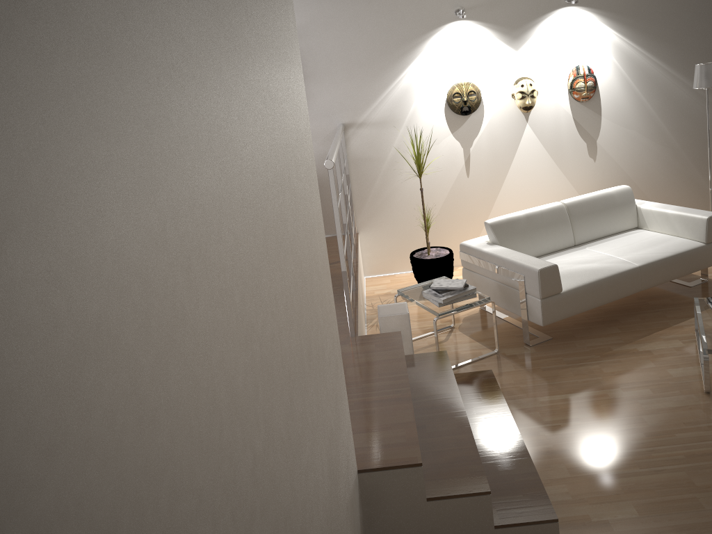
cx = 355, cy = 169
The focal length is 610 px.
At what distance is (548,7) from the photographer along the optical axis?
546 cm

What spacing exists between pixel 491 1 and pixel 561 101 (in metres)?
1.11

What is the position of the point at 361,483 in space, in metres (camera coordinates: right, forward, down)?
(0.02, 2.35, 1.21)

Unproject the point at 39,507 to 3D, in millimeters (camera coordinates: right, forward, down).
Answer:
(-166, 319, 177)

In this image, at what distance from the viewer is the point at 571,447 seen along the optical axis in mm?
3010

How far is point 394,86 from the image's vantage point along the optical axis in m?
5.57

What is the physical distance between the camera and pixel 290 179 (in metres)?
1.46

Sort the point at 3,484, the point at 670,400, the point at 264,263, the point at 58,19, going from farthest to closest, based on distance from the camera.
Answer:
the point at 670,400 → the point at 264,263 → the point at 58,19 → the point at 3,484

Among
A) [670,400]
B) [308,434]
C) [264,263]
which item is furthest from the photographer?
[670,400]

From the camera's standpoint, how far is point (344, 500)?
5.78 feet

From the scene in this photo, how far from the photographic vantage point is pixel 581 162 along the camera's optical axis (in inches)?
224

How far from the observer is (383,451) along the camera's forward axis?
2.43 metres

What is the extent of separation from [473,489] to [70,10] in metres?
2.46

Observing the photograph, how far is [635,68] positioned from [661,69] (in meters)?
0.24

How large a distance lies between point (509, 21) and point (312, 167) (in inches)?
157

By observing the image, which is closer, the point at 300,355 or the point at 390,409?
the point at 300,355

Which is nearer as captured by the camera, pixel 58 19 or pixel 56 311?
pixel 56 311

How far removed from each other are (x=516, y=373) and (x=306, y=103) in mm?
2533

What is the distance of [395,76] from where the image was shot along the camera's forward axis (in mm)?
5560

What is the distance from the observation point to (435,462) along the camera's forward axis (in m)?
2.56

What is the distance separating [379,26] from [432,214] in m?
1.81

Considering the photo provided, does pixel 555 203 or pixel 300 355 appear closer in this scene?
pixel 300 355

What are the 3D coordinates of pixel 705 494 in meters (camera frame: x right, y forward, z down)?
(1.49, 2.60, 1.39)
